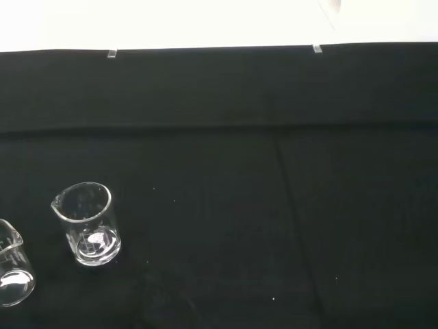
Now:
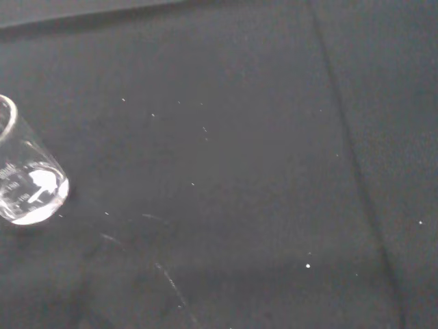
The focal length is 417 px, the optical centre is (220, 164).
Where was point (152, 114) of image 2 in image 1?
[173, 200]
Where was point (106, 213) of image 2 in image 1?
[147, 261]
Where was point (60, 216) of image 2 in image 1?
[116, 262]
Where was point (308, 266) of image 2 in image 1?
[273, 299]
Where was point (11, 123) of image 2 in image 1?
[108, 202]
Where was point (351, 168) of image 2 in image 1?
[297, 242]
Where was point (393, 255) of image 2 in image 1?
[319, 293]
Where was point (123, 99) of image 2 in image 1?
[153, 188]
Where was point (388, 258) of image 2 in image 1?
[316, 294]
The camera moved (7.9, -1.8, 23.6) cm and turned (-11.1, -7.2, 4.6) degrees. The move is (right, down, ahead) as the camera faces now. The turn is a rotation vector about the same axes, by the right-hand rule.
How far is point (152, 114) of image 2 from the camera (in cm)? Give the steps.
Match in image 1: (173, 200)
Lens distortion: small
With the camera's turn undone = (173, 200) rotated by (11.1, 7.2, -4.6) degrees = (225, 120)
Disparity in x = 225 − 152 = 73 px
Pixels from centre = 225 − 220 = 5 px
Depth = (focal length × move right − pixels from centre × move ahead) / disparity = (417 × 7.9 − 5 × 23.6) / 73 = (3294.3 − 118) / 73 = 3176.3 / 73 = 43.5 cm
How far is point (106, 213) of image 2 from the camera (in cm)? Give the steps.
Match in image 1: (147, 261)
Lens distortion: small
With the camera's turn undone = (147, 261) rotated by (11.1, 7.2, -4.6) degrees = (206, 181)
Disparity in x = 206 − 106 = 100 px
Pixels from centre = 206 − 220 = -14 px
Depth = (focal length × move right − pixels from centre × move ahead) / disparity = (417 × 7.9 − (-14) × 23.6) / 100 = (3294.3 − (-330.4)) / 100 = 3624.7 / 100 = 36.2 cm
